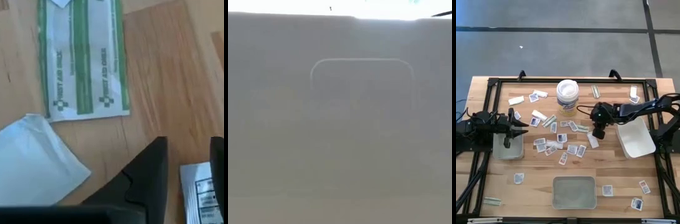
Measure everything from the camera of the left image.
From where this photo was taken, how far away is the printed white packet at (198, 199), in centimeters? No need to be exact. 12 centimeters
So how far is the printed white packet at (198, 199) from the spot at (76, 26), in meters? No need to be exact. 0.10 meters
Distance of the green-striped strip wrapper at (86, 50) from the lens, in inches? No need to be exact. 5 inches
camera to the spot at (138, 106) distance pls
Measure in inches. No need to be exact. 5 inches
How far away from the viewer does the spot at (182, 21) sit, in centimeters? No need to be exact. 13 centimeters
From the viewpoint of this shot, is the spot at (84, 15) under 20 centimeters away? yes
